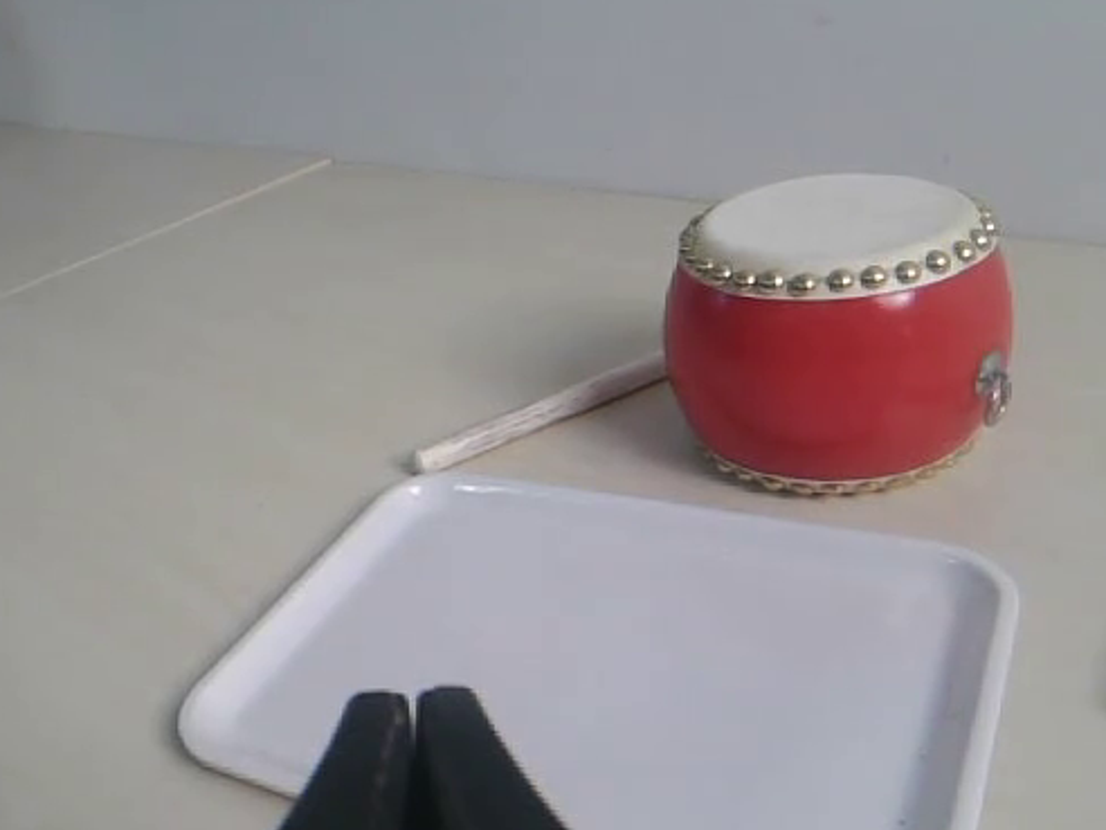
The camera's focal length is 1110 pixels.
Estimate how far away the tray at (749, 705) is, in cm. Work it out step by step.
Real span ≈ 26.5 cm
Edge pixels: (242, 639), (984, 782)
Apparent span = √((984 - 242)² + (782 - 639)²) = 756 px
Depth = focal length × real span / apparent span = 1110 × 26.5 / 756 = 38.9 cm
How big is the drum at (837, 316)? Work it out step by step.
Real span ≈ 14.2 cm
Edge pixels: (837, 176), (837, 491)
Apparent span = 491 - 176 = 315 px
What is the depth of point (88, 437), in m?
0.654
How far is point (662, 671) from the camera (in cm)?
40.3
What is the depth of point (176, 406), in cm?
67.1
